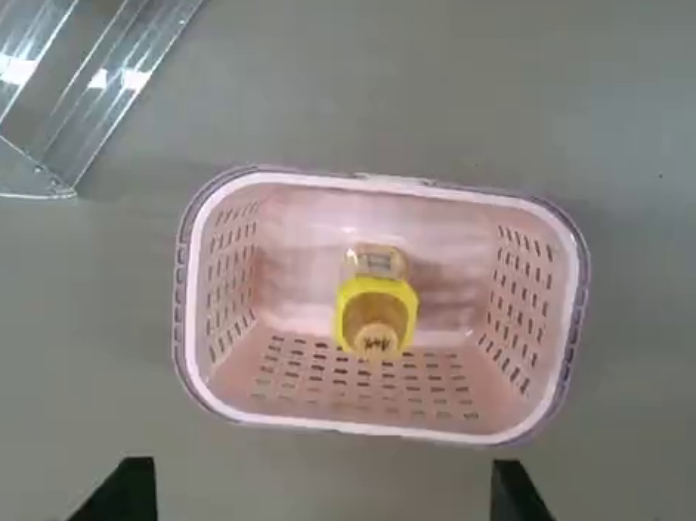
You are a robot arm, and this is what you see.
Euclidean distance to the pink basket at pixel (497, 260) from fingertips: 437mm
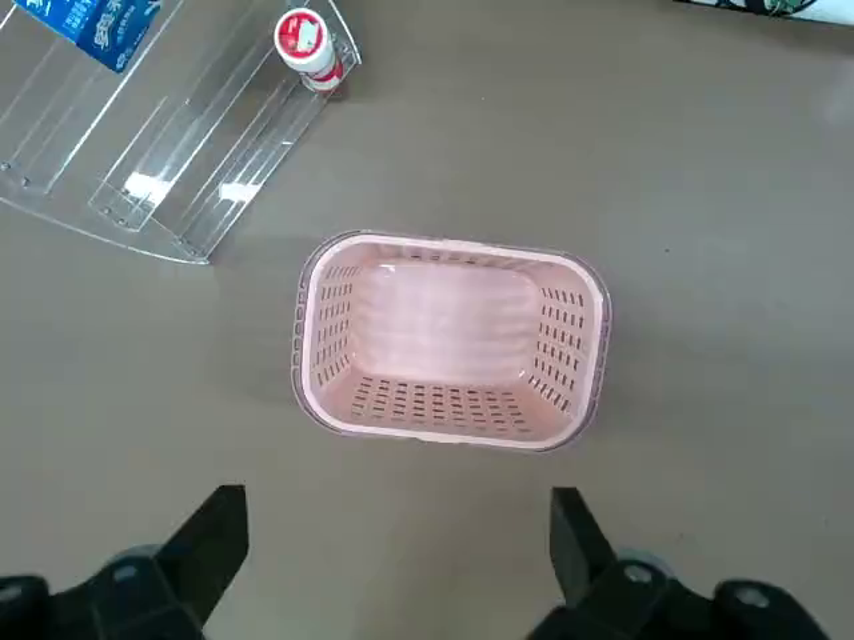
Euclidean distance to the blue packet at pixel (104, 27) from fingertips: 435mm
